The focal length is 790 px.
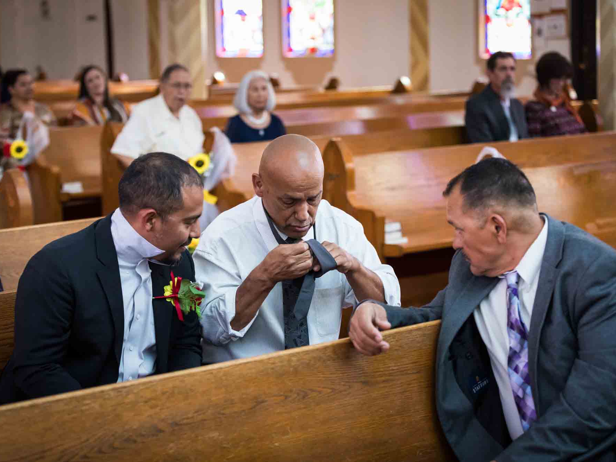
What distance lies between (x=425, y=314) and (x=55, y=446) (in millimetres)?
1065

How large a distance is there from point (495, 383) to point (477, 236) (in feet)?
1.40

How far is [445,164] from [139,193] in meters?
3.03

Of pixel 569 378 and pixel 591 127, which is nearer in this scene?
pixel 569 378

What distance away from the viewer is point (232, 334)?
242cm

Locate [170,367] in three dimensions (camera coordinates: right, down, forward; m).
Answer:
(-0.42, 0.42, 2.43)

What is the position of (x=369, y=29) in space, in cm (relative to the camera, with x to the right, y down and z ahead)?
(133, -436, 1705)

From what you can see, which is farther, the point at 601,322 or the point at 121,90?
the point at 121,90

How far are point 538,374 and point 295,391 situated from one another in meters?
0.63

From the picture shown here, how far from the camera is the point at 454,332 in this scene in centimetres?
209

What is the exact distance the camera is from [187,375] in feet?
5.85

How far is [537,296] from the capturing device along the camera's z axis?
6.60 ft

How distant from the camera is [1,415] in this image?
159 centimetres

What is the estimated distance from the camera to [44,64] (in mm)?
19031

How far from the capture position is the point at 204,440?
6.00ft

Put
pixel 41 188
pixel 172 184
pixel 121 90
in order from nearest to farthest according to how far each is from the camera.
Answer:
pixel 172 184 → pixel 41 188 → pixel 121 90

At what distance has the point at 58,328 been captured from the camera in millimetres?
2131

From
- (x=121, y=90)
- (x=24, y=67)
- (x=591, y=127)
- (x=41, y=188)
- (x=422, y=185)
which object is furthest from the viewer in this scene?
(x=24, y=67)

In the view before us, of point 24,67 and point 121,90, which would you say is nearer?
point 121,90

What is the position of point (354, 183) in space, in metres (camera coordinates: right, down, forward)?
(0.26, -0.27, 4.45)

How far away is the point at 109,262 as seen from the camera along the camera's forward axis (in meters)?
2.23

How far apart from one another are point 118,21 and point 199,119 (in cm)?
1387

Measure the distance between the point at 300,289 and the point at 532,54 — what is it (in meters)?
12.8
